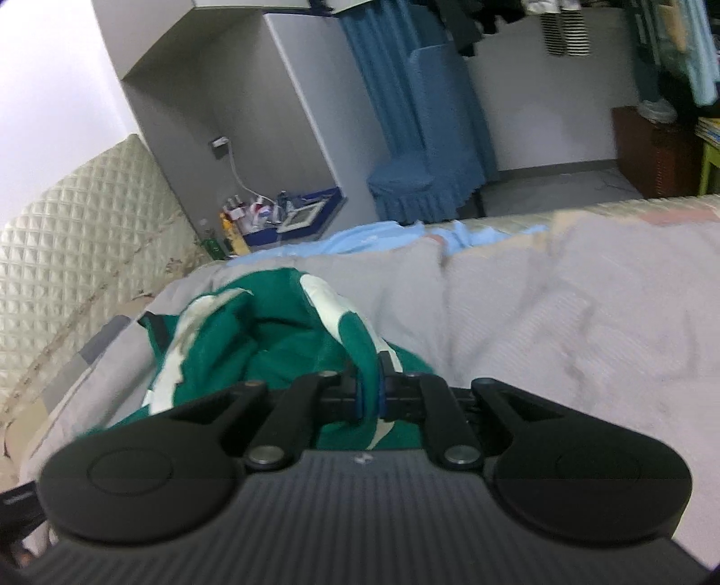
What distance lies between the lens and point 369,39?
150.9 centimetres

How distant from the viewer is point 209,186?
1222mm

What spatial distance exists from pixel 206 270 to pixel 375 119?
1369 millimetres

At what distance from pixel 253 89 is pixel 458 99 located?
832 mm

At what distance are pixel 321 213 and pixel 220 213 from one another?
0.460 meters

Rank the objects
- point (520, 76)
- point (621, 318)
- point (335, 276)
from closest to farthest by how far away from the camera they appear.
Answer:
point (621, 318) < point (335, 276) < point (520, 76)

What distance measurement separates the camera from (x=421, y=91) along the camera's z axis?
105.5 centimetres

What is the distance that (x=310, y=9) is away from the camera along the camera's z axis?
115.6cm

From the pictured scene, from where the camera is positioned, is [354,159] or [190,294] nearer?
[190,294]

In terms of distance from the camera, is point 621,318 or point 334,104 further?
point 334,104

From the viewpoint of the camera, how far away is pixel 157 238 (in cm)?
96.4

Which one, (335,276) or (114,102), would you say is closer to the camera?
(335,276)

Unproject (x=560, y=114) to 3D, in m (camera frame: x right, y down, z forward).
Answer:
(1.157, -0.986, 1.551)

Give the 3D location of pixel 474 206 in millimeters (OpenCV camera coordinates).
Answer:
(540, -365, 1568)

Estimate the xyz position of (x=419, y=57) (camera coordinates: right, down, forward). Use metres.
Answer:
(0.190, -0.783, 0.976)

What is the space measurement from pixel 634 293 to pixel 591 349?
0.369ft

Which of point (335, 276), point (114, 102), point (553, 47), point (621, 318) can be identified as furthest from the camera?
point (553, 47)

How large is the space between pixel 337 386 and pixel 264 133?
4.518 feet

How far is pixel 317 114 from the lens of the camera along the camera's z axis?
1188 mm

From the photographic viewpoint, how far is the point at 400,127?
1.805m

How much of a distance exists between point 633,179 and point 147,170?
233.4 centimetres

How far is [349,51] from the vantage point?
1511 millimetres

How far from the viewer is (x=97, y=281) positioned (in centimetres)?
75.7
